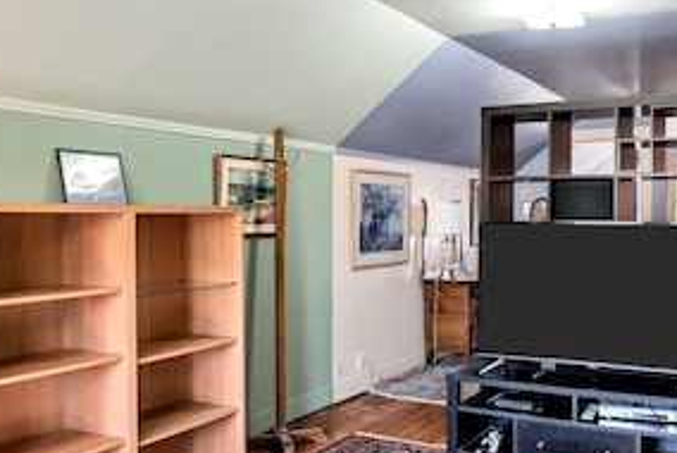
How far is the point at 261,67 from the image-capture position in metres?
4.07

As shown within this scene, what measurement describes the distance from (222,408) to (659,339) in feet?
7.50

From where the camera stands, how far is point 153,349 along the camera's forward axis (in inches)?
148

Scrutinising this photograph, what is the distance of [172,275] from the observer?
4.15 meters

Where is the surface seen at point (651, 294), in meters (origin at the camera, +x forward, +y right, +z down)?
(3.41, 1.56, 0.34)

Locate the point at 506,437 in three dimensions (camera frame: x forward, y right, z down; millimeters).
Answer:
(3943, 939, 1159)

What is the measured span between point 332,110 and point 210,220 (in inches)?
51.1

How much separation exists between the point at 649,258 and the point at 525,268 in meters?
0.66

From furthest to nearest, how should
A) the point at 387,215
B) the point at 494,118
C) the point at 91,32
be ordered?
the point at 387,215 → the point at 494,118 → the point at 91,32

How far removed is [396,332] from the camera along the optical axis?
6.41 meters

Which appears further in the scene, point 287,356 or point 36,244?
point 287,356

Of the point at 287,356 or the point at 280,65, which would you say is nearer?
the point at 280,65

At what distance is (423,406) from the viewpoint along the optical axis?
17.7ft

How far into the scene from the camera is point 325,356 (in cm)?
549

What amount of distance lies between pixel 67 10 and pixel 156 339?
68.6 inches

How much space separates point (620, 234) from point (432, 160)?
134 inches

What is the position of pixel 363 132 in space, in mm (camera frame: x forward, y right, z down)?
(5476, 215, -712)

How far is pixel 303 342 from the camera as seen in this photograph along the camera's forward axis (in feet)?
17.3

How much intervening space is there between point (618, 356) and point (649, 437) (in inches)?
16.4

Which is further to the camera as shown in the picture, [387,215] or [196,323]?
[387,215]

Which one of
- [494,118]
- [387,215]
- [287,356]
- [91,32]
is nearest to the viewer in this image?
[91,32]

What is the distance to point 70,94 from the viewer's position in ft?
11.9

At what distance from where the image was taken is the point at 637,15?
3.45m
